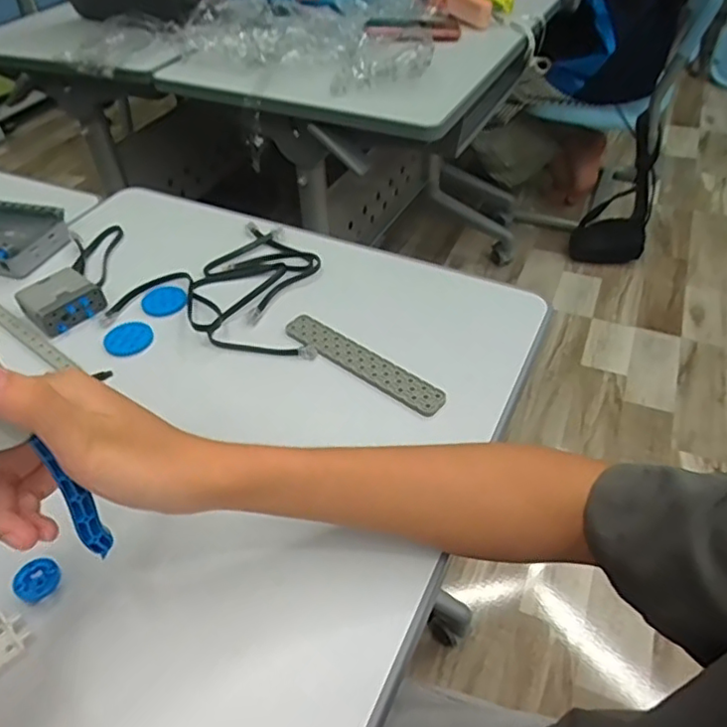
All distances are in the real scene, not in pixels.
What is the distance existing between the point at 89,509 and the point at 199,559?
0.088 metres

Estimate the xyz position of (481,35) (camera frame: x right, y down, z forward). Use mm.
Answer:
(200, -559, 1039)

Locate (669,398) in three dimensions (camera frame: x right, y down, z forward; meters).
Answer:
(0.625, 0.072, 1.244)

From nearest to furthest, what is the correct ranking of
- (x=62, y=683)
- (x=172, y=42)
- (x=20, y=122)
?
(x=62, y=683), (x=172, y=42), (x=20, y=122)

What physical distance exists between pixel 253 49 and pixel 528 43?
468mm

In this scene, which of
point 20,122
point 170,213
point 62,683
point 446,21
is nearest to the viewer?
point 62,683

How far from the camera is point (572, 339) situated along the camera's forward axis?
1.434m

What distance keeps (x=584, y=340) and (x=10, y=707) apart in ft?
4.362

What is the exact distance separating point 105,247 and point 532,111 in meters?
1.287

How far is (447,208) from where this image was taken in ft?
5.228

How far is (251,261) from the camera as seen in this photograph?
579mm

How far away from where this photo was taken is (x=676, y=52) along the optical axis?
1224mm

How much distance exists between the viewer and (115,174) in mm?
1218

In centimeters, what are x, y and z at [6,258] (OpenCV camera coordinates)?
(-32.9, -9.6, 56.2)

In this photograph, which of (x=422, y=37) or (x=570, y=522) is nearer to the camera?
(x=570, y=522)

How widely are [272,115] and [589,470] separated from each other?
0.766 metres

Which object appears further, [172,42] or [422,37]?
[172,42]

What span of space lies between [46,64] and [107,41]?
5.35 inches

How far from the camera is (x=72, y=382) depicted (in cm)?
28.6

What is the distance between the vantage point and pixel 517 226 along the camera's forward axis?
1.678 meters

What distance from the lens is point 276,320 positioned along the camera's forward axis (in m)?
0.528

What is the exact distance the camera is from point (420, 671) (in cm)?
91.5

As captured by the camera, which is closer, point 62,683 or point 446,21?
point 62,683
